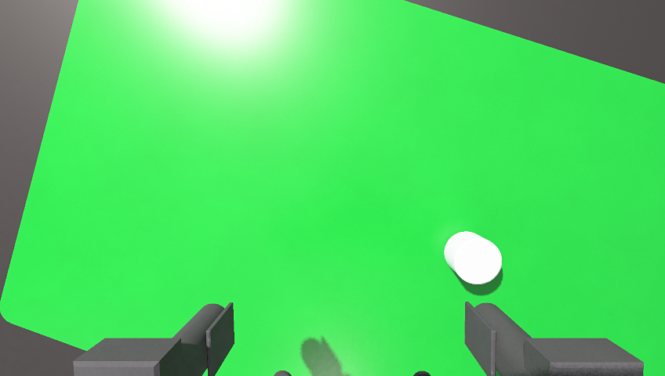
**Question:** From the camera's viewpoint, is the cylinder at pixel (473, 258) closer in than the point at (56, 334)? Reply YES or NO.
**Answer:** YES

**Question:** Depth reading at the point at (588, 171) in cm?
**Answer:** ~19.7 cm

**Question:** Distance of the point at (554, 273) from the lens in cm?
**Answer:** ~20.2 cm

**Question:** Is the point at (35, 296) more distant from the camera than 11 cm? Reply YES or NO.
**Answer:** YES

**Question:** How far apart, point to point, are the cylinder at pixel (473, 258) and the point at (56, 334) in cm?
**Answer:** ~27.6 cm

